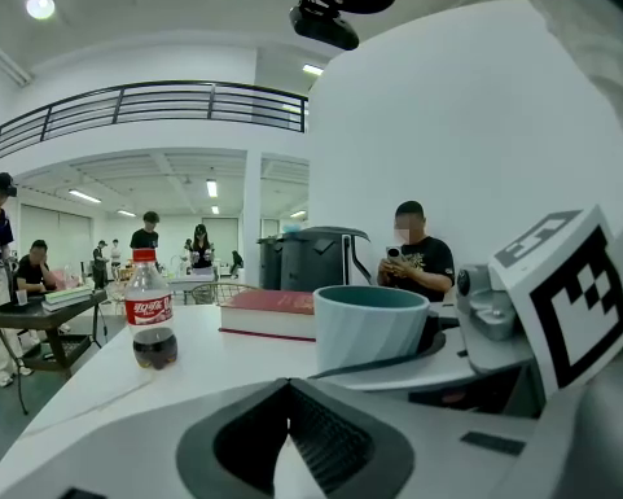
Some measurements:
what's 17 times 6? 17 times 6 is 102.
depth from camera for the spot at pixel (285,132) 2.93 m, roughly.
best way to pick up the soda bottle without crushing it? Grip gently around the body, keep upright
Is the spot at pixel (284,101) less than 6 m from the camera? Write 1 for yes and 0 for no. 1
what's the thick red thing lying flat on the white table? A hardcover book
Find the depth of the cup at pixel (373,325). Around 0.10 m.
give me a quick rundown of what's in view A white tabletop holds a partly full soda bottle, a thick red book and a pale blue-green cup, with the gripper's dark fingers in front. Behind it is a bright white hall with a railed upper level and several people, including a man in a black T-shirt sitting by the wall. A block with black and white square markers sits on the right.
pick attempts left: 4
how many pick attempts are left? There are 4 pick attempts left.
